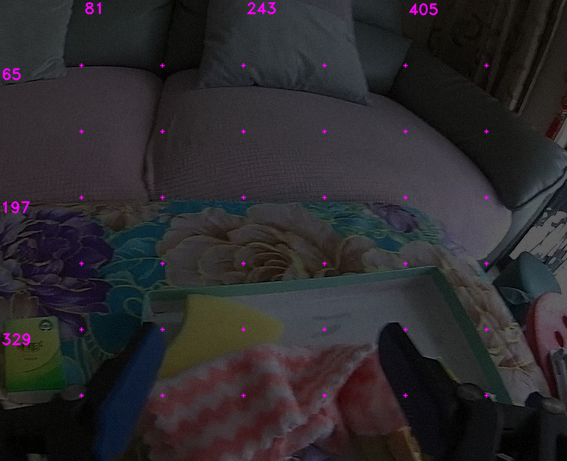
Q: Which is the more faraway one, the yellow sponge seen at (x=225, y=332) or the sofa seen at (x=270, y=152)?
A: The sofa
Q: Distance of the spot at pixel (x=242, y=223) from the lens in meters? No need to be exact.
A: 0.35 m
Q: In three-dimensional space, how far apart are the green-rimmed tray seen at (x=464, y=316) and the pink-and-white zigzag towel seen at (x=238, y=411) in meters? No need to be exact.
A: 0.25 m
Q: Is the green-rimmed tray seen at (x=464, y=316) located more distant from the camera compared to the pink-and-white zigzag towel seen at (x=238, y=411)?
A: Yes
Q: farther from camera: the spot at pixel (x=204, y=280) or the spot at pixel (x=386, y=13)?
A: The spot at pixel (x=386, y=13)
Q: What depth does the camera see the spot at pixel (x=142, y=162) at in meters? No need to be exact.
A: 0.44 m
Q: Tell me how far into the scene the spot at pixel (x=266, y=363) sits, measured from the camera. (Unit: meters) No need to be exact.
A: 0.17 m
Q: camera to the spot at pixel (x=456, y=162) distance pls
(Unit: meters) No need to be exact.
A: 0.65 m
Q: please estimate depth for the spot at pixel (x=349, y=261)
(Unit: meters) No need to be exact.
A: 0.34 m
